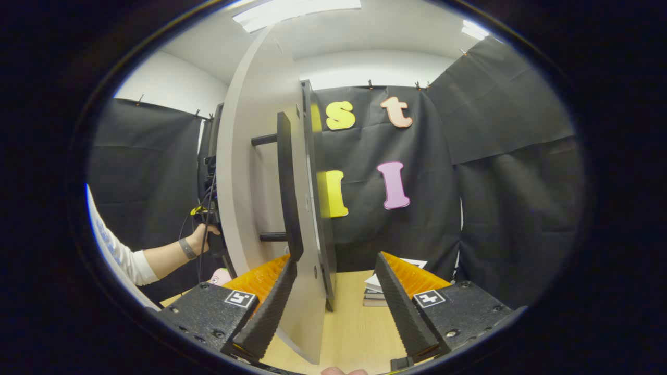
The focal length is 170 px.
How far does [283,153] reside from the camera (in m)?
0.13

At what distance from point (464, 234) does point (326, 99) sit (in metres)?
1.39

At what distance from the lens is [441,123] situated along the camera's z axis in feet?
2.84

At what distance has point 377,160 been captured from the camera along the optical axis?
37.37 inches

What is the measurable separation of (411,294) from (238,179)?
146 mm

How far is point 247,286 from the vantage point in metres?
0.08

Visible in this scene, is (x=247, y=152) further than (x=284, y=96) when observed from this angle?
No

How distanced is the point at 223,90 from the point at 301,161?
1.85 m

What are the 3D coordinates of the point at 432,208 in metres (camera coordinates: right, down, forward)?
(0.592, 0.114, 0.880)

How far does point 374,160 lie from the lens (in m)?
0.95

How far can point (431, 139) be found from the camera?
2.930 ft

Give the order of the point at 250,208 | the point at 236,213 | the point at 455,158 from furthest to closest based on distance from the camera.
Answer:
the point at 455,158
the point at 250,208
the point at 236,213

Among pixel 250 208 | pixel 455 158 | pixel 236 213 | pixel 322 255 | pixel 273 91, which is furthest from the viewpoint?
pixel 455 158

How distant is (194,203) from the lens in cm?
90.1

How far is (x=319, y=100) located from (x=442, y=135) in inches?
35.09

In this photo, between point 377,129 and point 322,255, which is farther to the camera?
point 377,129

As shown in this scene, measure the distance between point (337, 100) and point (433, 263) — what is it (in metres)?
1.43

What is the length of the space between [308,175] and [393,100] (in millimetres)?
969

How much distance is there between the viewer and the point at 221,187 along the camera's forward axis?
102 millimetres

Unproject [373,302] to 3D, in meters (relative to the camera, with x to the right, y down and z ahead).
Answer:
(0.157, 0.506, 0.515)

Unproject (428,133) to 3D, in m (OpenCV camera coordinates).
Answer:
(0.612, -0.435, 0.903)

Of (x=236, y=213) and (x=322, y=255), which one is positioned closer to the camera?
(x=236, y=213)

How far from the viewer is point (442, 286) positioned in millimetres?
68
